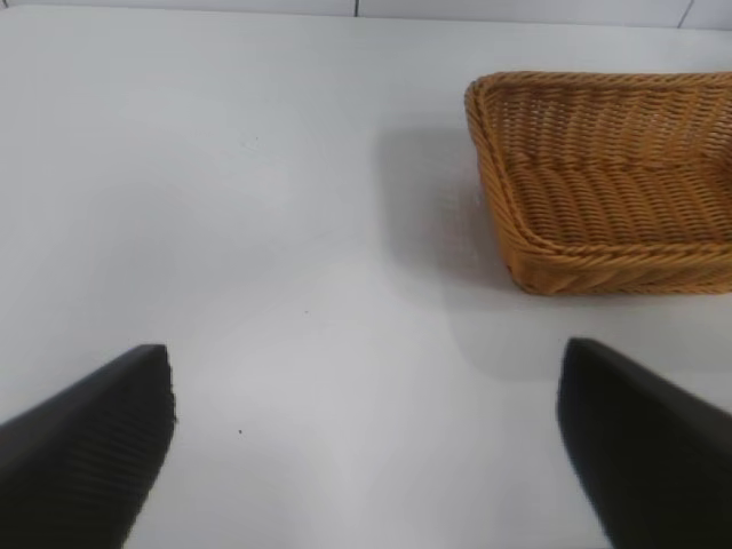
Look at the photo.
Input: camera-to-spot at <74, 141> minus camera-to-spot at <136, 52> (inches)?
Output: -3.4 in
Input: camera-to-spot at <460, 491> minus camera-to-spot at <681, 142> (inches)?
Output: -6.4 in
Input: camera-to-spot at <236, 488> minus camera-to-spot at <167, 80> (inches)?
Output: -9.1 in
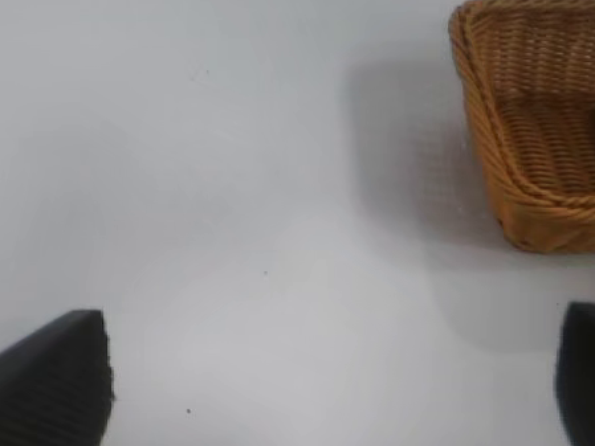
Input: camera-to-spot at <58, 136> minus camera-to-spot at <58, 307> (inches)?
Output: 3.3 in
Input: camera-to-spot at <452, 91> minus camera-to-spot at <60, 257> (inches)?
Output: 3.9 in
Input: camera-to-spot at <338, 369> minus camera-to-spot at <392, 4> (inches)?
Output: -8.4 in
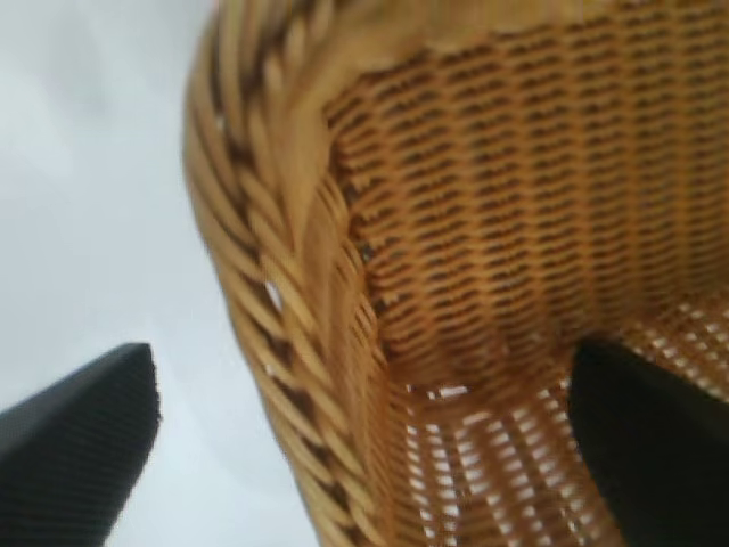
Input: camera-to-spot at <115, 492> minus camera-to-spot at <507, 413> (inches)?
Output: -4.9 in
